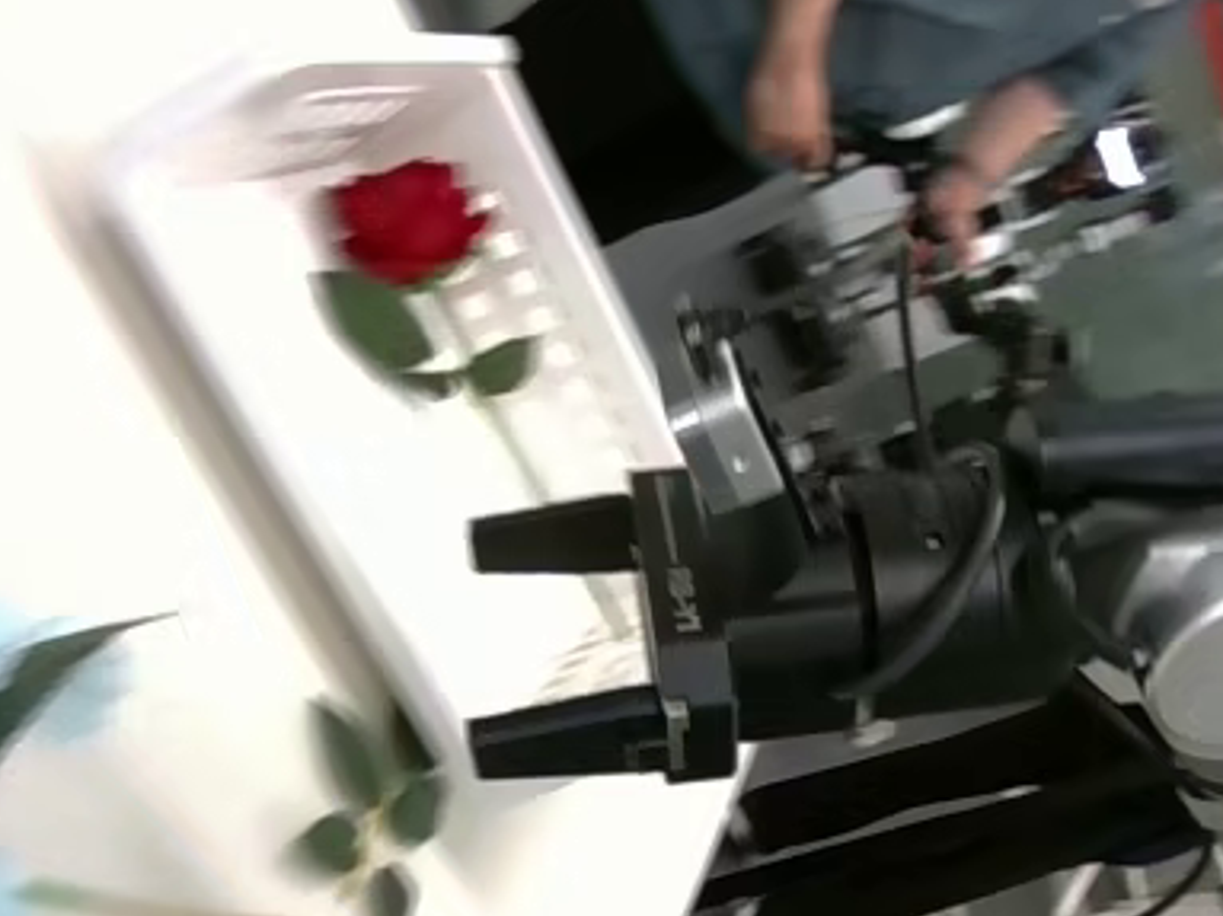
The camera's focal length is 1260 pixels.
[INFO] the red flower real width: 0.08 metres
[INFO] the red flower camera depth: 0.69 metres
